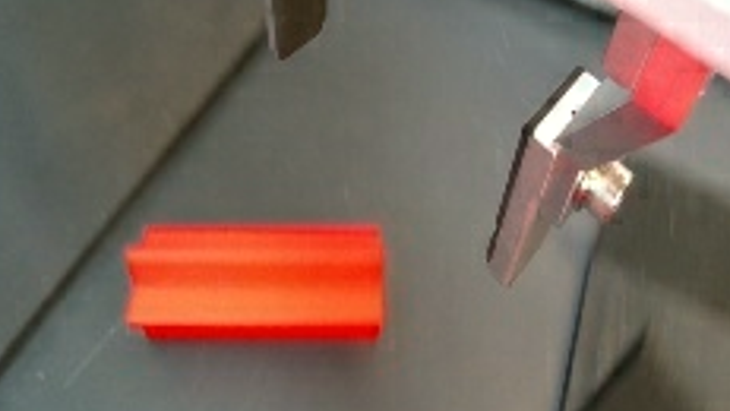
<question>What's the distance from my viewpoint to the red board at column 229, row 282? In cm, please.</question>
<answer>The depth of the red board at column 229, row 282 is 19.7 centimeters.</answer>
